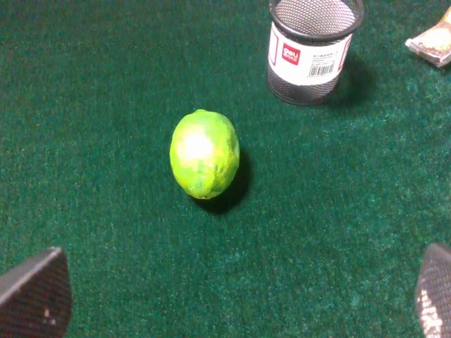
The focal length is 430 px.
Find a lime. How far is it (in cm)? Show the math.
Location: (204, 153)
Endpoints: (205, 110), (205, 198)
Size in pixels = 198 - 110 = 88 px
Actual size ≈ 7.8 cm
Distance from the camera = focal length · actual size / size in pixels = 430 · 7.8 / 88 = 38.1 cm
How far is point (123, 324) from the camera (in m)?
0.344
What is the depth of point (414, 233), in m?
0.386
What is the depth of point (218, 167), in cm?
36.2
